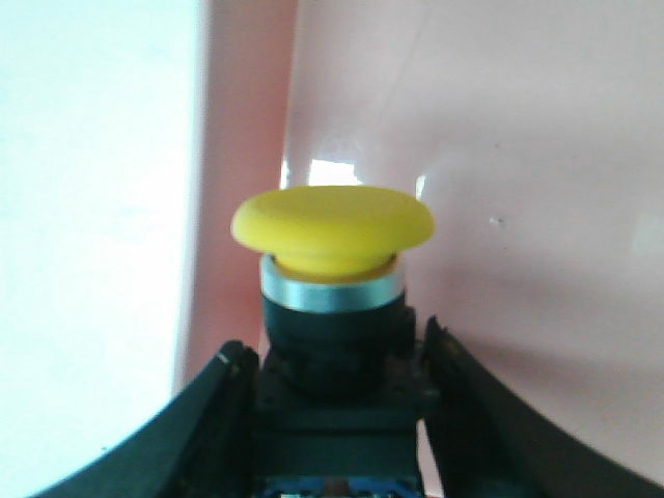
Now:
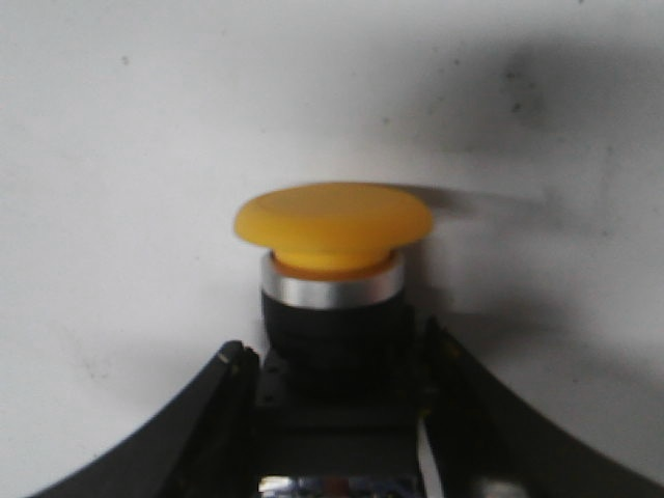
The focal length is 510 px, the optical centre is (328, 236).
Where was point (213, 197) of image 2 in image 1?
out of view
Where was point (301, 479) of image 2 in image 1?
moved
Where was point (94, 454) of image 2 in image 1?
out of view
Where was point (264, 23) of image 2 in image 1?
out of view
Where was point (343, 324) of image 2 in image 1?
moved
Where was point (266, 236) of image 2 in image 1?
moved
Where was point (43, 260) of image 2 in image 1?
out of view
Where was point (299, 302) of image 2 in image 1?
moved
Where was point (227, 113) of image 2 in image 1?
out of view
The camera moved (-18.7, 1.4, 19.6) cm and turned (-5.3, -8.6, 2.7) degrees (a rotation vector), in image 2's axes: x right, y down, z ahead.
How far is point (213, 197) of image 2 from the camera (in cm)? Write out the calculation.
In image 1: out of view, so can't triangulate
Depth by eye ~ 12.6 cm
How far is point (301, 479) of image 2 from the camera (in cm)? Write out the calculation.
In image 1: it moved, so can't triangulate
Depth by eye ~ 10.2 cm
